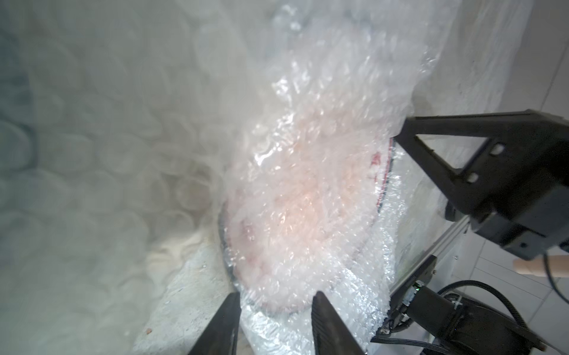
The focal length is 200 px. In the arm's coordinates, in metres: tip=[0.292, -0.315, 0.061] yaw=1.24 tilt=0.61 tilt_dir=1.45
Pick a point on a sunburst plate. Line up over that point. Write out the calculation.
Sunburst plate: pixel (296, 214)
Spot straight below the gripper: (244, 245)
Error right in the picture ≈ 0.035 m
Error up in the picture ≈ 0.013 m
Picture right, in the arm's axes = (cos(yaw), sin(yaw)) = (cos(1.24), sin(1.24)) = (0.325, 0.946)
Picture up, in the arm's axes = (-sin(yaw), cos(yaw)) = (-0.946, 0.325)
Move = error right × picture right + error up × picture up = 0.035 × (0.325, 0.946) + 0.013 × (-0.946, 0.325) = (-0.001, 0.037) m
Target = tip + move = (0.292, -0.315) + (-0.001, 0.037) = (0.291, -0.278) m
Length of the move = √((-0.001)² + 0.037²) = 0.037 m
Lined up already (within 0.02 m)? 0.037 ≥ 0.02, so no
